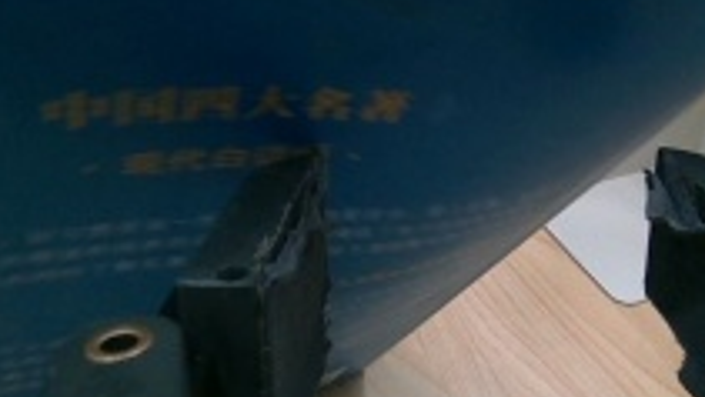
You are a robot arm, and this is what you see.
**Question:** How far do you reckon the point at <265, 338> is from the point at <442, 148>, in inches? No need to be exact.
**Answer:** about 3 in

**Question:** The point at <352, 5> — depth, in inches? No need to be exact.
**Answer:** about 4 in

**Question:** in the picture how much farther away the point at <643, 191> is than the point at <182, 241>
I need it in inches. No need to be exact.
**Answer:** about 11 in

